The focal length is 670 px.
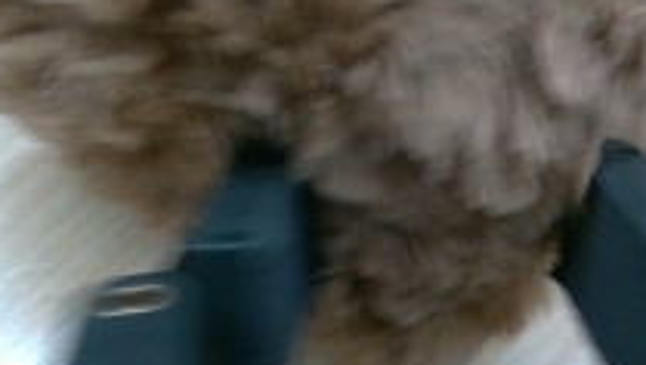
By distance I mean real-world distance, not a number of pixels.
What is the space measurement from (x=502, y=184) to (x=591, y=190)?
13 millimetres

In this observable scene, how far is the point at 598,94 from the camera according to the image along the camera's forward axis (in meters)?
0.087

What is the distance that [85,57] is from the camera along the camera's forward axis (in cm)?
10.0

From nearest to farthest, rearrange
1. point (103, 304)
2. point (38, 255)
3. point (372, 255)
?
point (103, 304)
point (372, 255)
point (38, 255)

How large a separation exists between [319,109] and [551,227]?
0.123 feet

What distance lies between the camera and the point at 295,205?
8.9cm

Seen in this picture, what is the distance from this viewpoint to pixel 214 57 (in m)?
0.095

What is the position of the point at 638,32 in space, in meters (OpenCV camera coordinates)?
(0.042, -0.020, 0.087)

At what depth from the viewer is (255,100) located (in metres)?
0.094

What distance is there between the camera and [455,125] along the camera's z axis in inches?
3.31

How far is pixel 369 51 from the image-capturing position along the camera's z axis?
0.084 meters

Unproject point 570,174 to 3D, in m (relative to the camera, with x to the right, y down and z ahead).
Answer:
(0.034, -0.001, 0.088)

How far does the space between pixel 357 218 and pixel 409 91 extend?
2.1 cm

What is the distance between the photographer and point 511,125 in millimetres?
85

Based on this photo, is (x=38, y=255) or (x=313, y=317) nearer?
(x=313, y=317)

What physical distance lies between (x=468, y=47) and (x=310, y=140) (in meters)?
0.024

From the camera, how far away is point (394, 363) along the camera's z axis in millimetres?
124

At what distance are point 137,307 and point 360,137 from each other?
0.034 metres

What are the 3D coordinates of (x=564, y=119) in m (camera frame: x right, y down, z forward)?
(0.032, -0.008, 0.086)

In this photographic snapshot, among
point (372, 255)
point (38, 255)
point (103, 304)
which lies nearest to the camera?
point (103, 304)

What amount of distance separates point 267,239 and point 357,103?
2.1 cm

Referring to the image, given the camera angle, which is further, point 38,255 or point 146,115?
point 38,255
